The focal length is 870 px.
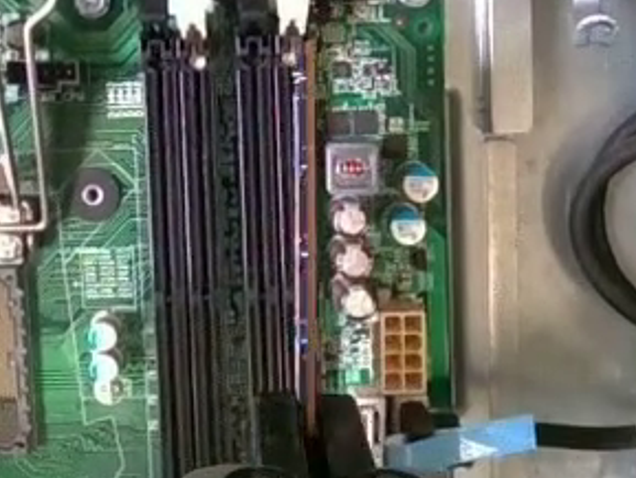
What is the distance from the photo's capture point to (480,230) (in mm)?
214

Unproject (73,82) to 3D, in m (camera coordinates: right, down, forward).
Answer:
(-0.053, -0.034, 0.184)

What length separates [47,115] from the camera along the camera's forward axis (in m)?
0.19

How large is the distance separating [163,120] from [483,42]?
7.6 cm

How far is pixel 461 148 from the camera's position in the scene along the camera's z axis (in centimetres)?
20.8

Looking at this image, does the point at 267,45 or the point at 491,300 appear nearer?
the point at 267,45

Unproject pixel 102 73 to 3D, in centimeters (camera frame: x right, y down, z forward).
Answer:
(-4.8, -3.7, 18.8)

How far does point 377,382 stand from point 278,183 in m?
0.05

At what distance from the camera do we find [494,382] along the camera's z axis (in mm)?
222

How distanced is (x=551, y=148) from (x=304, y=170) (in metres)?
0.07

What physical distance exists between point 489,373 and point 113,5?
126 mm

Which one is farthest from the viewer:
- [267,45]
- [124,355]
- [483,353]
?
[483,353]

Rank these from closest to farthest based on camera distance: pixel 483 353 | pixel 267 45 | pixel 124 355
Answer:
pixel 267 45 → pixel 124 355 → pixel 483 353

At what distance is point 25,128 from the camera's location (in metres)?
0.19

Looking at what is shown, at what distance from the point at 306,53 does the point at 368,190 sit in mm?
33

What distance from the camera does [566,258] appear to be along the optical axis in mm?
221

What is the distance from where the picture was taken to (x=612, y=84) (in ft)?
0.70

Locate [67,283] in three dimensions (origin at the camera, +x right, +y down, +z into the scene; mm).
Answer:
(-57, 10, 195)

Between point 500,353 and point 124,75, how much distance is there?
0.371 feet

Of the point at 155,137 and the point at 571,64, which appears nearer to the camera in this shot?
the point at 155,137

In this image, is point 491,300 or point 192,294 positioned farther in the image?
point 491,300

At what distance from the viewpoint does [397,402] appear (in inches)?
7.72

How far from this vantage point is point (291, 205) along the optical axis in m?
0.18
